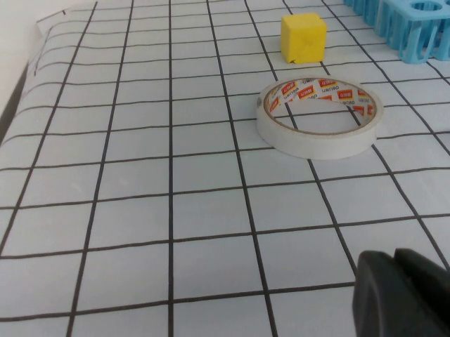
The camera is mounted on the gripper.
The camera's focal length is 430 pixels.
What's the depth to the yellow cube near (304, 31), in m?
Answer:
0.415 meters
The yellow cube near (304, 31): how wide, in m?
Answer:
0.046 meters
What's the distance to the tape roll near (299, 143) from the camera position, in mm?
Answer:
310 millimeters
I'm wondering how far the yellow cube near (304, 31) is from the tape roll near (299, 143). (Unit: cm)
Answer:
15.8 centimeters
